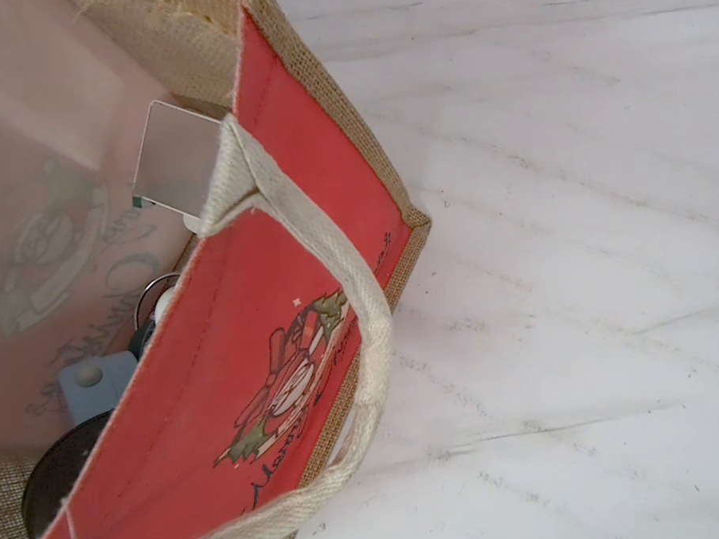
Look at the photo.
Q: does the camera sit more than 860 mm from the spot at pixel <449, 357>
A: nope
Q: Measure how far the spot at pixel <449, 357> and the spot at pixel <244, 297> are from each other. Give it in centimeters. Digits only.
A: 19.7
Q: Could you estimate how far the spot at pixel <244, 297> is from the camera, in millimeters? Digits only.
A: 219
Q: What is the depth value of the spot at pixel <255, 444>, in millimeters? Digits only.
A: 286
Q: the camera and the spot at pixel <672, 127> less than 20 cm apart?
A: nope
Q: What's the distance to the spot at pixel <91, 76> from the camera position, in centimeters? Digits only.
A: 35.1
